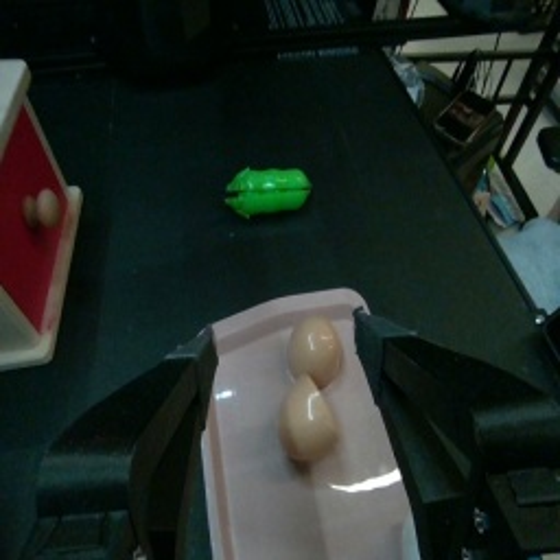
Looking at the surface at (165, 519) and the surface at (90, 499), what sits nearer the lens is the surface at (90, 499).
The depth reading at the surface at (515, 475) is 0.073 meters.
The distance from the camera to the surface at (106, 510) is 0.069 meters.
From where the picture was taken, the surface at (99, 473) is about 0.069 meters away.
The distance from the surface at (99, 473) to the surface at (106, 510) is 0.006 meters.
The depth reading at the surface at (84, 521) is 0.069 meters.
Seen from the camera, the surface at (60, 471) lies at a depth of 0.070 meters.
